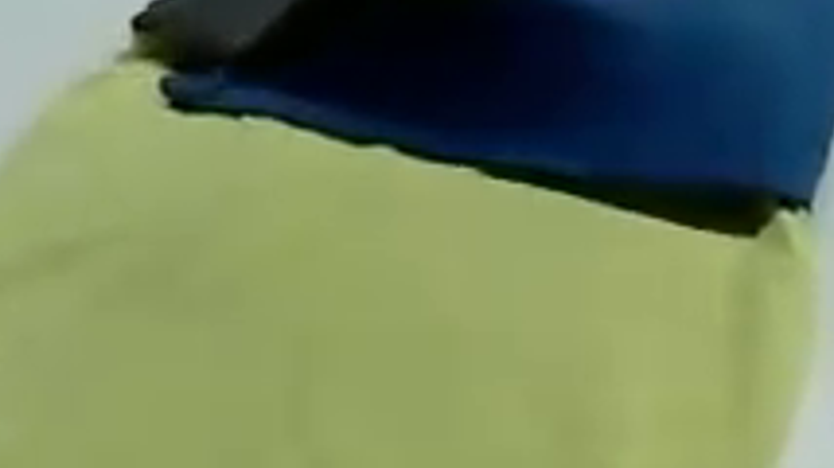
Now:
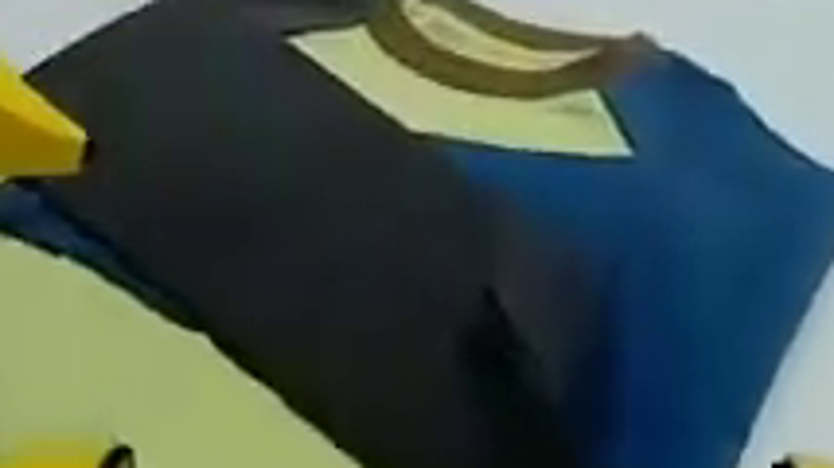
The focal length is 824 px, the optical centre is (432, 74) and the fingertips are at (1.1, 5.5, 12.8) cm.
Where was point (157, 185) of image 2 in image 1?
[318, 50]
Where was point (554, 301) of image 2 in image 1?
[658, 81]
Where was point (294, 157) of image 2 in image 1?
[436, 11]
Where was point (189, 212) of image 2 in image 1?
[353, 64]
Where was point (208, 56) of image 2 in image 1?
out of view
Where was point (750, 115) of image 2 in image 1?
out of view
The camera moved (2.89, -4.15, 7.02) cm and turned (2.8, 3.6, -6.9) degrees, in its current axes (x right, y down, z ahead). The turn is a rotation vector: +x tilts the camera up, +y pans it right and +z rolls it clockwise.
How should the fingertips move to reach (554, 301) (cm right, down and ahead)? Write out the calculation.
Match in image 1: (658, 81)
Lens distortion: small
With the camera's turn undone = (658, 81) rotated by (-2.8, -3.6, 6.9) degrees = (599, 145)
Parallax in y = 145 - 301 = -156 px
Pixels from centre = 145 - 74 = 71 px
Depth = (focal length * move down - pixels from centre * move ahead) / parallax = (824 * (-4.15) - 71 * 7.02) / (-156) = (-3419.6 - 498.42) / (-156) = -3918.02 / (-156) = 25.1 cm
Right of the camera ≈ 3.8 cm
Down from the camera ≈ 7.2 cm
From the fingertips = (right, down, depth) - fingertips = (3.8, 7.2, 25.1) - (1.1, 5.5, 12.8) = (2.7, 1.7, 12.3) cm
Between the fingers? no
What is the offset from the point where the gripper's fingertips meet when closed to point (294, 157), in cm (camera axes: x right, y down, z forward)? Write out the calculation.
Match in image 1: (436, 11)
Lens distortion: small
With the camera's turn undone = (436, 11) rotated by (-2.8, -3.6, 6.9) degrees = (389, 49)
Parallax in y = 49 - 157 = -108 px
Pixels from centre = 49 - 74 = -25 px
Depth = (focal length * move down - pixels from centre * move ahead) / parallax = (824 * (-4.15) - (-25) * 7.02) / (-108) = (-3419.6 - (-175.5)) / (-108) = -3244.1 / (-108) = 30.0 cm
Right of the camera = (x - centre x) * depth / focal length = (294 - 432) * 30.0 / 824 = -5.0 cm
Down from the camera = (y - centre y) * depth / focal length = (157 - 74) * 30.0 / 824 = 3.0 cm
From the fingertips = (right, down, depth) - fingertips = (-5.0, 3.0, 30.0) - (1.1, 5.5, 12.8) = (-6.1, -2.5, 17.2) cm
Between the fingers? no
